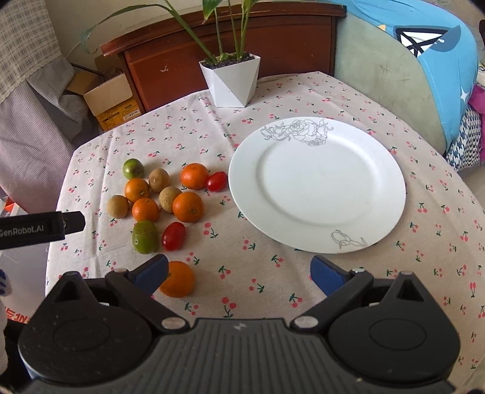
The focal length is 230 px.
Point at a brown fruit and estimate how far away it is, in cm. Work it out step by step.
Location: (159, 179)
Endpoints: (149, 186), (167, 172)
Size in the image = √((167 - 149)² + (186 - 172)²) = 23 px
Actual size ≈ 2.6 cm
Depth = focal length × actual size / size in the image = 230 × 2.6 / 23 = 26.0 cm
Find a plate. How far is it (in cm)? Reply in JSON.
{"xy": [315, 184], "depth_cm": 23.8}
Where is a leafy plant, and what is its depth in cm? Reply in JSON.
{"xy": [208, 11], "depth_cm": 15.5}
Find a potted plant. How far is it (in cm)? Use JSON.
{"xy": [229, 74], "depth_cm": 31.3}
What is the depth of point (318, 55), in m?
0.408
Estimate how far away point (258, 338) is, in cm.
5.0
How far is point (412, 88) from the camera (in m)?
0.271
